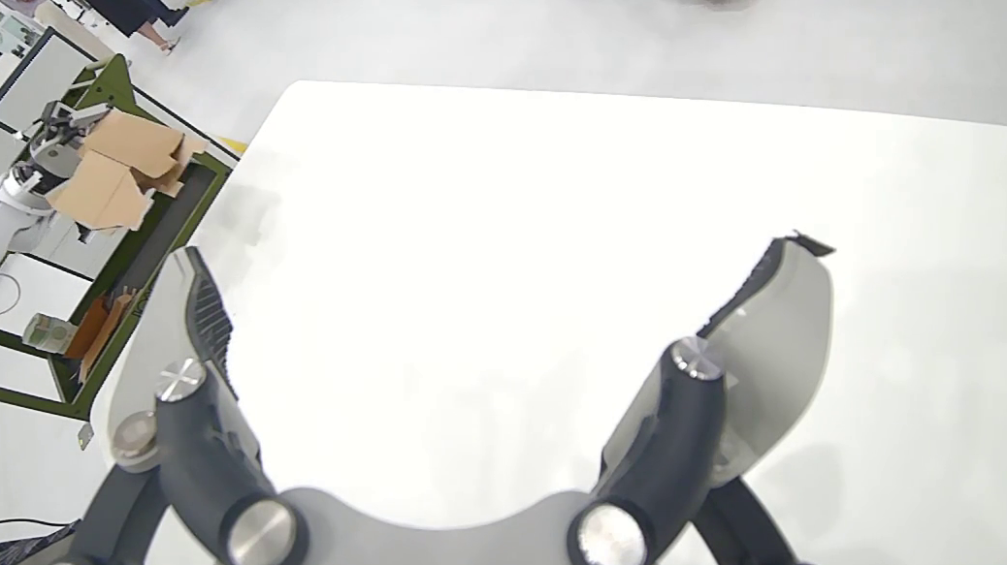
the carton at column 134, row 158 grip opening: 104 millimeters
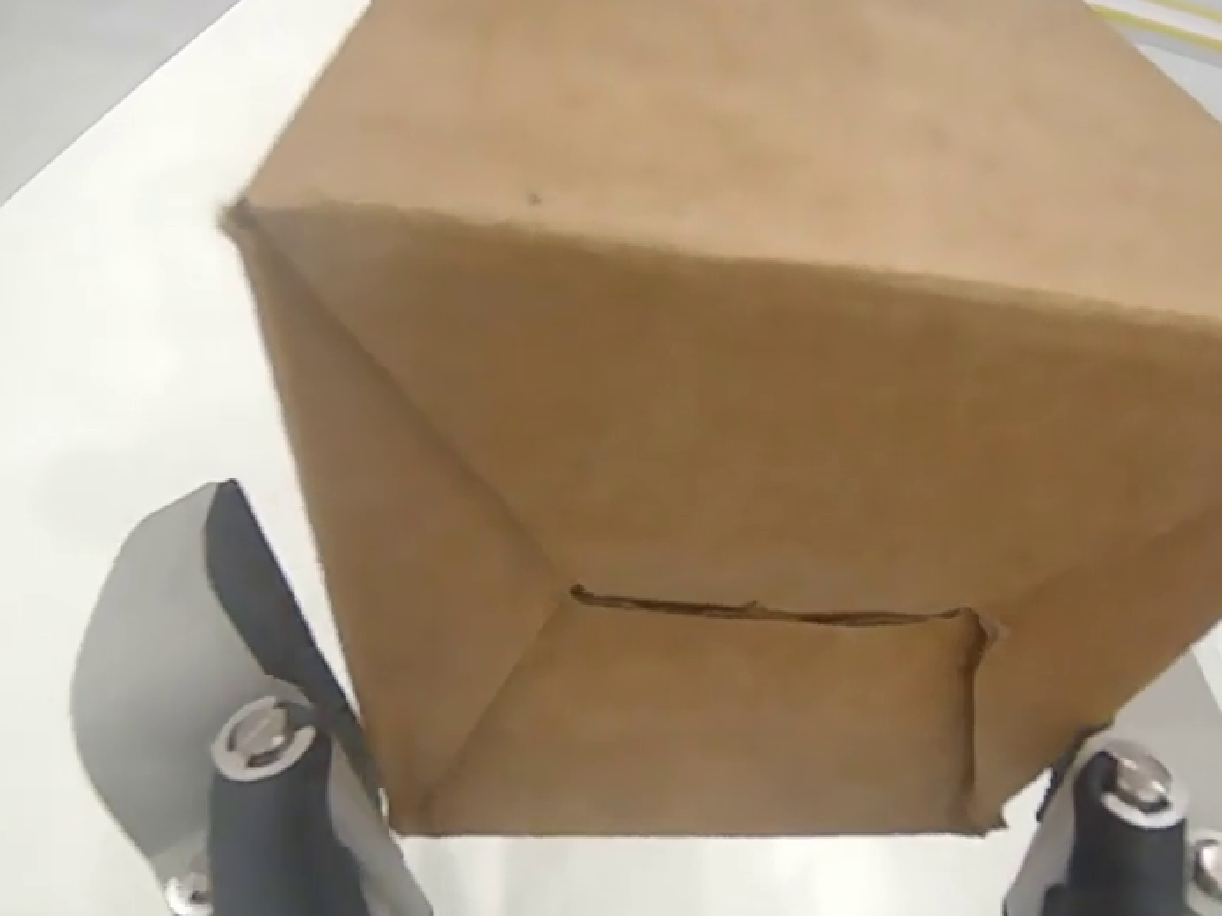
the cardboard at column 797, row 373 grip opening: 95 millimeters
